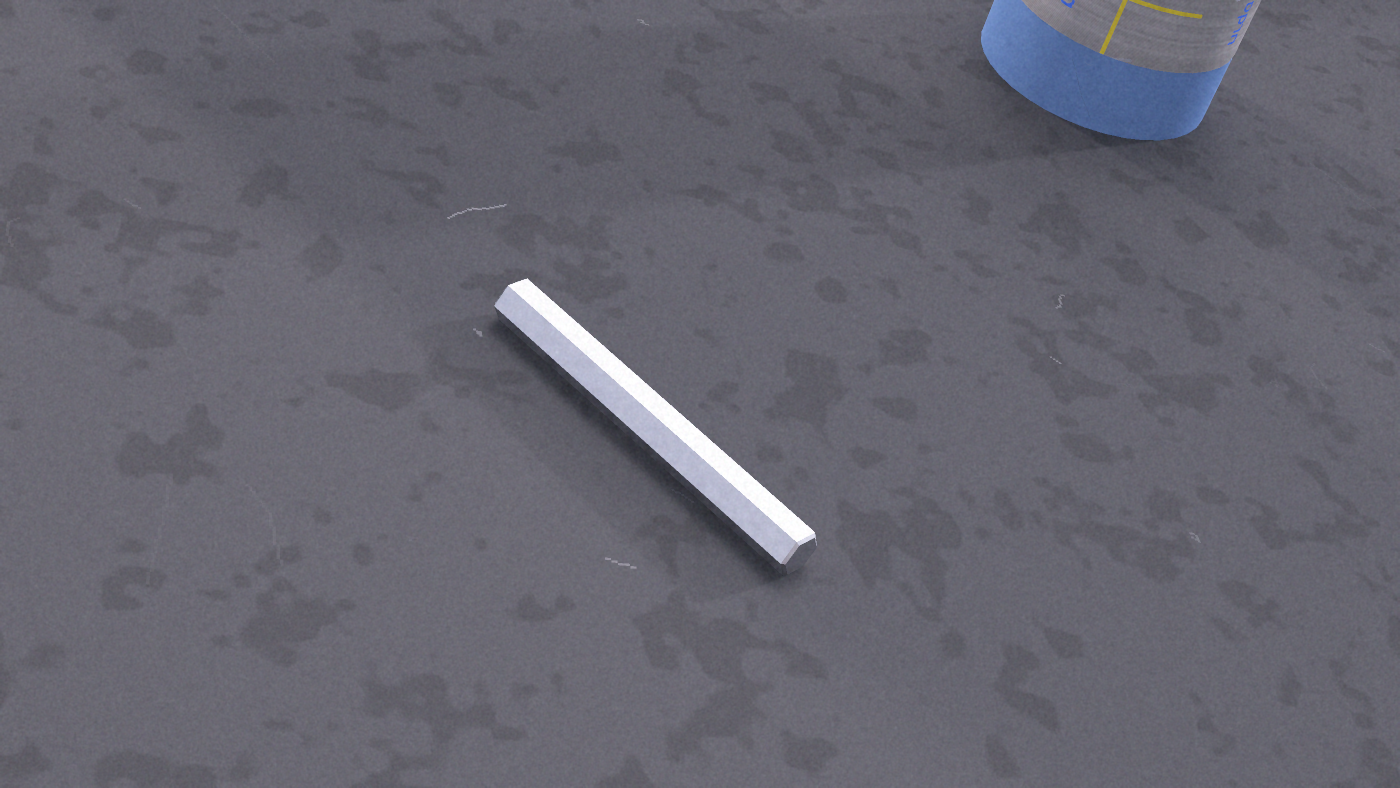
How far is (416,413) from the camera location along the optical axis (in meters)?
0.289

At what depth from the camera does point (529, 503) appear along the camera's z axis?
28.2 cm

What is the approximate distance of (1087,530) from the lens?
0.309m

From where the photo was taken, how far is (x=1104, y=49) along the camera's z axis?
1.282 ft

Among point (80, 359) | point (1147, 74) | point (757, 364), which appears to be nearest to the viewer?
point (80, 359)

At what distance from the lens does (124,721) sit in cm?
23.7

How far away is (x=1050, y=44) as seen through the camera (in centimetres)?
39.6

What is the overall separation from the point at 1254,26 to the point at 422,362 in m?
0.232

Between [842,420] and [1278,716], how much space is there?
73mm

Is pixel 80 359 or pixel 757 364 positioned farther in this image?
pixel 757 364

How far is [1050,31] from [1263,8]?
90 millimetres

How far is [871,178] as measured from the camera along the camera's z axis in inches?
14.43

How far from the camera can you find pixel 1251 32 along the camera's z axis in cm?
45.2

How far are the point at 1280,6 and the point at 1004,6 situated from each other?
0.091m

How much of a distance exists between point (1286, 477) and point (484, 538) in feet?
0.429

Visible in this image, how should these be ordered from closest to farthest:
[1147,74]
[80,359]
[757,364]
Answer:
[80,359], [757,364], [1147,74]

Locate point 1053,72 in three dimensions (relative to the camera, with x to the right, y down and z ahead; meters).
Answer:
(0.065, -0.059, 0.398)

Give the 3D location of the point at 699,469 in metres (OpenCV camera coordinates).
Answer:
(0.000, 0.010, 0.288)

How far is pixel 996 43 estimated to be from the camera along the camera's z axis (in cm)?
40.8

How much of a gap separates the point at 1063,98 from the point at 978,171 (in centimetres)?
3.2

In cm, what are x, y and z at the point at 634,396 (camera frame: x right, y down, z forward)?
(-0.9, 0.0, 29.4)

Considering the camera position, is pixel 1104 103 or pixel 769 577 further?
pixel 1104 103

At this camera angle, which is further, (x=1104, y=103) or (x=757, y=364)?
(x=1104, y=103)
